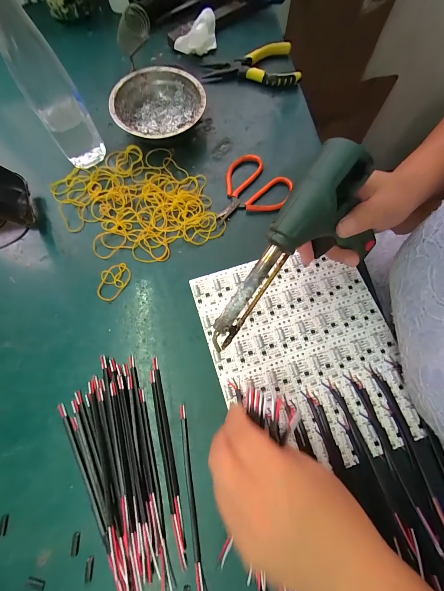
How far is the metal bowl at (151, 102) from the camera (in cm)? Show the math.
Edge pixels: (108, 102), (206, 102)
Physical span across the line of sight ~ 13.6 cm
Span in the image = 206 - 108 = 98 px
Focal length ~ 250 px
Distance from the camera = focal length * physical span / span in the image = 250 * 13.6 / 98 = 34.7 cm
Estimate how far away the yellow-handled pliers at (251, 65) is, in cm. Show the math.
Edge pixels: (200, 79), (290, 51)
Physical span across the line of sight ~ 14.7 cm
Span in the image = sqrt((290 - 200)**2 + (79 - 51)**2) = 94 px
Distance from the camera = focal length * physical span / span in the image = 250 * 14.7 / 94 = 39.1 cm
